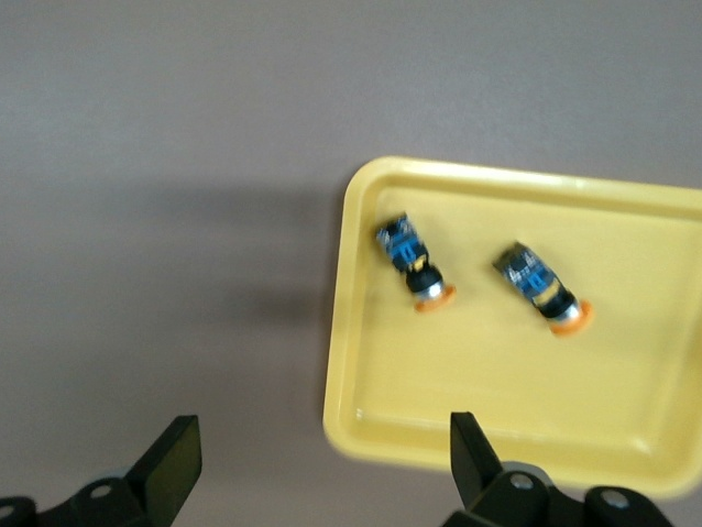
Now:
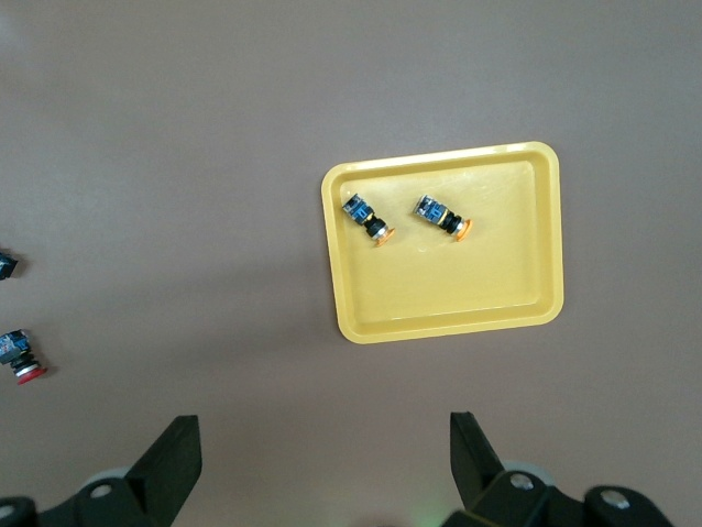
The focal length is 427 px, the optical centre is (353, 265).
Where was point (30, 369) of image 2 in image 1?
out of view
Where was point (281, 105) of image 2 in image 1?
[309, 25]
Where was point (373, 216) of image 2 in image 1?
[425, 262]
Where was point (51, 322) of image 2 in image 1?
out of view
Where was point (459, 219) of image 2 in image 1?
[571, 300]
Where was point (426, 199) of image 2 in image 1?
[525, 254]
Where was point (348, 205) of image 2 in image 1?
[386, 231]
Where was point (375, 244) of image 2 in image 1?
[416, 306]
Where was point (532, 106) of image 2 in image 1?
out of view
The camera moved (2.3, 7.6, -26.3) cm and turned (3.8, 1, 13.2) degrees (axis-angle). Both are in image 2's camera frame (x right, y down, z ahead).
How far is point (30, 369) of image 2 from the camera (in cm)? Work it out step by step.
Same point in image 1: out of view, so can't triangulate
Depth by eye ≈ 65.1 cm
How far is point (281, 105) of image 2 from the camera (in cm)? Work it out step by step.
Same point in image 1: (309, 25)
Lens distortion: small
Corrected for the turn = (309, 25) rotated by (-3.8, -1, -13.2) degrees = (254, 77)
Disparity in y = 77 - 105 = -28 px
Pixels from centre = 77 - 265 = -188 px
Depth = (focal length * move down - pixels from centre * move ahead) / disparity = (427 * 7.6 - (-188) * (-26.3)) / (-28) = (3245.2 - 4944.4) / (-28) = -1699.2 / (-28) = 60.7 cm
